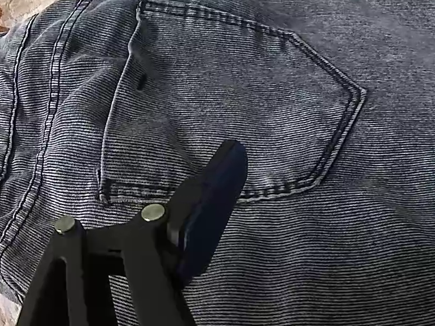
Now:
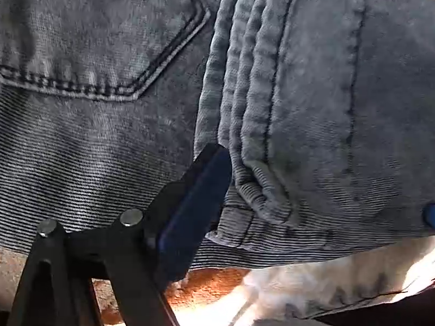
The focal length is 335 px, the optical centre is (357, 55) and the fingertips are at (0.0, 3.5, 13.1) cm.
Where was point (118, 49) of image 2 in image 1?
[287, 150]
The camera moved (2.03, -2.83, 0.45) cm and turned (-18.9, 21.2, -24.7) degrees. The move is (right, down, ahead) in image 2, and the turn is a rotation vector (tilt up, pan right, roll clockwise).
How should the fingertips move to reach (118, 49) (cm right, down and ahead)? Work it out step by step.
In image 1: (287, 150)
Lens distortion: large, but it has little effect on this depth
Without the rotation = (287, 150) rotated by (18.9, -21.2, 24.7) degrees = (130, -27)
Parallax in y = -27 - 49 = -76 px
Pixels from centre = -27 - 55 = -82 px
Depth = (focal length × move down - pixels from centre × move ahead) / parallax = (335 × (-2.83) - (-82) × 0.45) / (-76) = (-948.05 - (-36.9)) / (-76) = -911.15 / (-76) = 12.0 cm
Right of the camera ≈ -10.5 cm
Down from the camera ≈ -0.3 cm
From the fingertips = (right, down, depth) - fingertips = (-10.5, -0.3, 12.0) - (0.0, 3.5, 13.1) = (-10.5, -3.8, -1.1) cm
Between the fingers? no
